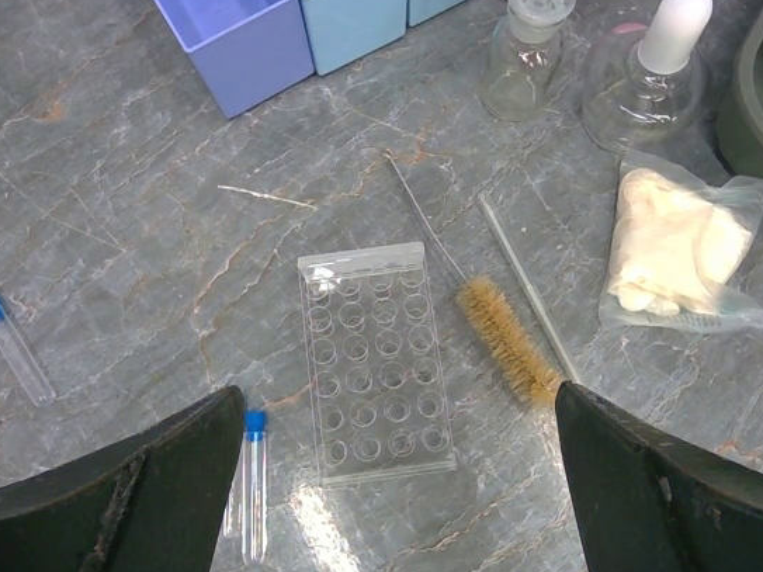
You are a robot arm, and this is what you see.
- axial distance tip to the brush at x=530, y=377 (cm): 11
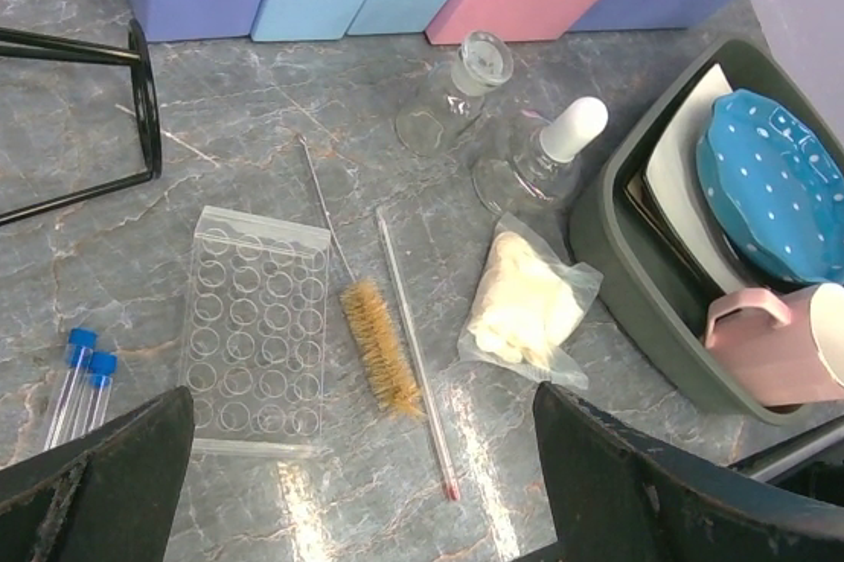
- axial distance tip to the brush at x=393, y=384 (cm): 13
